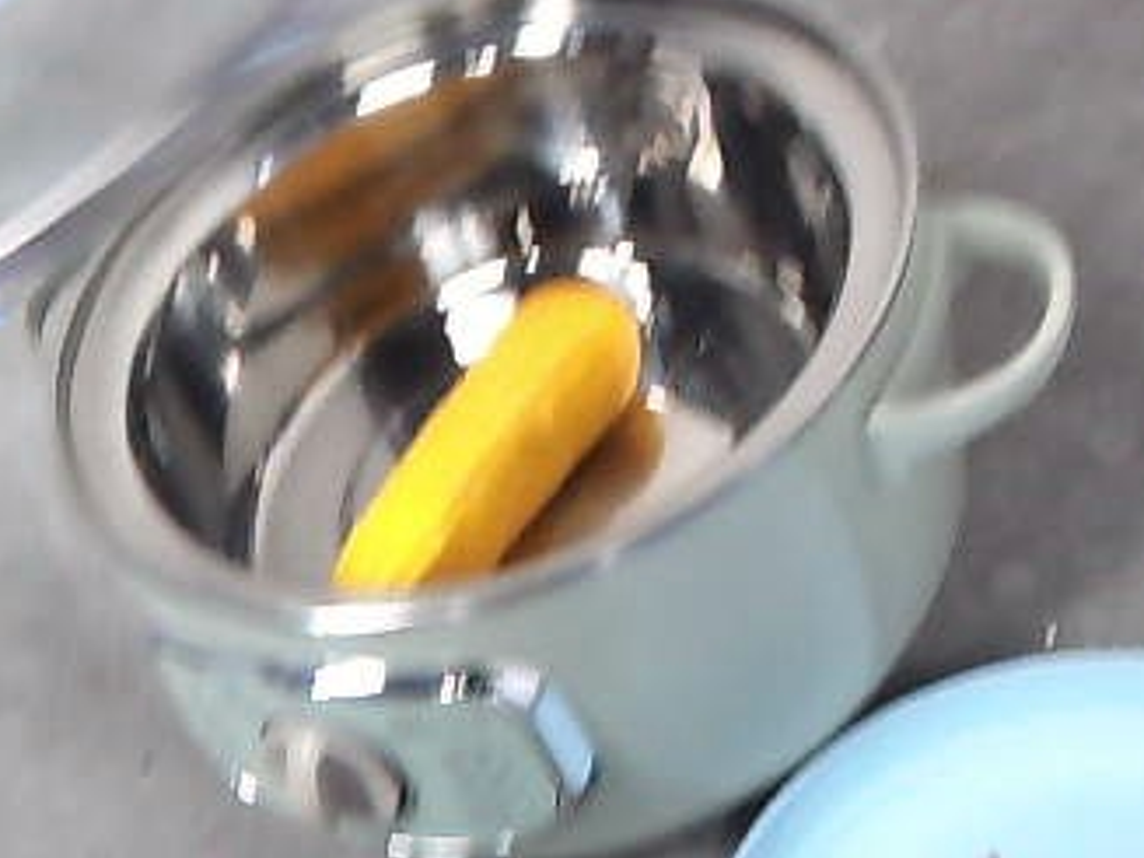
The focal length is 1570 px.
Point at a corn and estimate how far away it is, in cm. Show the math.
Position in the image: (491, 439)
Edge pixels: (438, 408), (550, 498)
Size in the image = sqrt((550 - 438)^2 + (498 - 408)^2) = 144 px
Real size: about 4.1 cm
Distance = focal length * real size / size in the image = 1570 * 4.1 / 144 = 44.7 cm
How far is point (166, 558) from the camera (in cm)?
40.2
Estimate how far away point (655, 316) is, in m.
0.505
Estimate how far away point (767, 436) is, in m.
0.359
